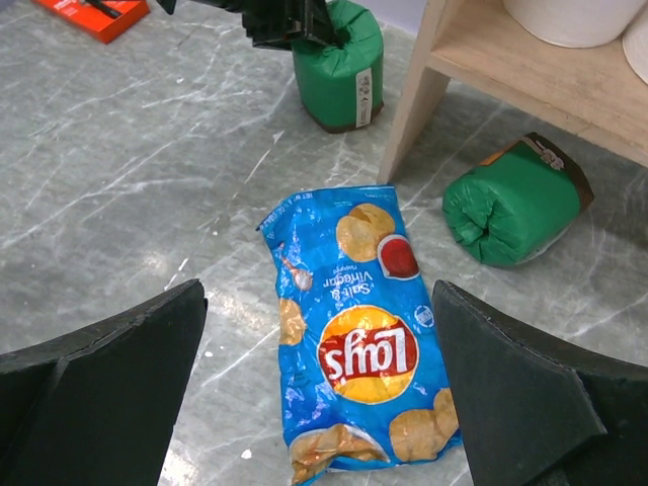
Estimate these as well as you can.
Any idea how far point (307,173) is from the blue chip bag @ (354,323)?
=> 21.4 cm
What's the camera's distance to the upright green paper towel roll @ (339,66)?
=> 45.4 cm
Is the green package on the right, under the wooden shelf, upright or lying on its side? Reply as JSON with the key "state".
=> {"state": "lying on its side"}
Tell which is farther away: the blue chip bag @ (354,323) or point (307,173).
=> Point (307,173)
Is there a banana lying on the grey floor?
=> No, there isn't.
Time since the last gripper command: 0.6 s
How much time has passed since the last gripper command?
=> 0.6 s
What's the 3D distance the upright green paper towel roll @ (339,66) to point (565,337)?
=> 40.2 cm
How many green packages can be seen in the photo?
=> There are two green packages.
